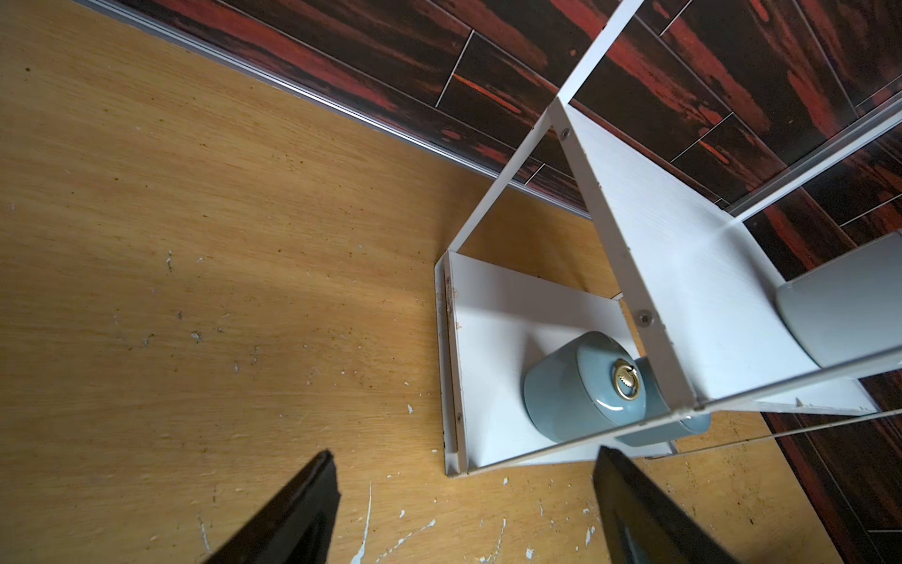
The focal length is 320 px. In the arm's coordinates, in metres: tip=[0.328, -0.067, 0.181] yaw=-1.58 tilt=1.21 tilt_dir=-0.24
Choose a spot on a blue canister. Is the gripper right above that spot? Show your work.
Blue canister: pixel (584, 390)
Spot straight below the gripper: (332, 516)
Offset right in the picture ≈ 0.140 m
Offset up in the picture ≈ 0.069 m
Picture right, in the arm's axes = (cos(yaw), sin(yaw)) = (cos(-1.58), sin(-1.58)) = (-0.009, -1.000)
Picture up, in the arm's axes = (-sin(yaw), cos(yaw)) = (1.000, -0.009)
Move = offset right × picture right + offset up × picture up = 0.140 × (-0.009, -1.000) + 0.069 × (1.000, -0.009) = (0.068, -0.141) m
Target = tip + move = (0.328, -0.067) + (0.068, -0.141) = (0.396, -0.208) m
Length of the move = √(0.068² + (-0.141)²) = 0.157 m
Lined up (within 0.02 m)? 0.157 ≥ 0.02, so no
